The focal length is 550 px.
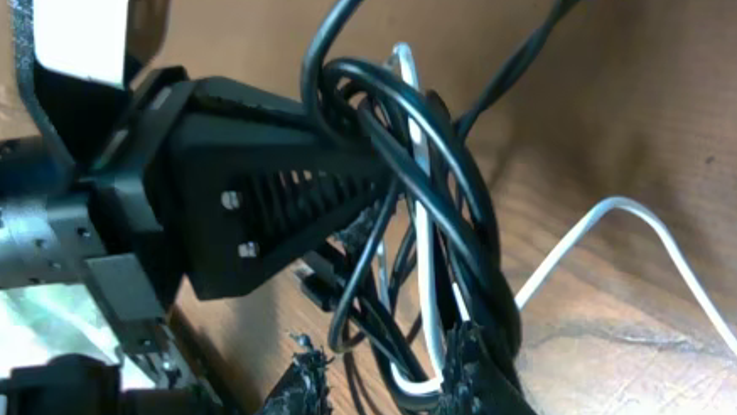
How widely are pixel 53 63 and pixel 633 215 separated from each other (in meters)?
0.228

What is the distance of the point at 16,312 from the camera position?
889mm

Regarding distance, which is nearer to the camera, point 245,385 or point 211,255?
point 211,255

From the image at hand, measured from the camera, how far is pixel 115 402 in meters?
0.401

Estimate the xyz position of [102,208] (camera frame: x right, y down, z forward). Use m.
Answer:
(-0.075, 0.000, 0.152)

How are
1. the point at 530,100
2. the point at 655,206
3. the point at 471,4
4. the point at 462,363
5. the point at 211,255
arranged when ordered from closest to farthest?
the point at 462,363 → the point at 211,255 → the point at 655,206 → the point at 530,100 → the point at 471,4

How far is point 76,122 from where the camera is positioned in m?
0.160

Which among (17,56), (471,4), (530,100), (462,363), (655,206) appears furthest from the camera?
(471,4)

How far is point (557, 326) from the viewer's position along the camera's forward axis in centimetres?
26.0

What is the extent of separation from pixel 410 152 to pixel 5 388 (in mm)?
369

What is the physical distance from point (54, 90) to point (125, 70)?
0.072 ft

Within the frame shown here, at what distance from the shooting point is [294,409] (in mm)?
78

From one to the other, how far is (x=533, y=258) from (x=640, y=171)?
0.215 ft

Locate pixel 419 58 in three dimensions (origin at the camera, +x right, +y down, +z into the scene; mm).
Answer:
(35, -102, 372)

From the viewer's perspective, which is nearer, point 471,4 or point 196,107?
point 196,107

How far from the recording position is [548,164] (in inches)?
10.97

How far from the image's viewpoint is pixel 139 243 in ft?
0.520

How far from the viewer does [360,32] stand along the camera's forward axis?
43.5 centimetres

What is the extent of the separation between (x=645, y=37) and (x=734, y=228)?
97 mm

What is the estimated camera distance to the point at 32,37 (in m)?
0.144

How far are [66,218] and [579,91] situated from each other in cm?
23.3

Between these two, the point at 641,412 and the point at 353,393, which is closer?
the point at 641,412

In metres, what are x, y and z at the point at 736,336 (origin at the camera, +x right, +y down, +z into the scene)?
(0.137, 0.048, 0.204)
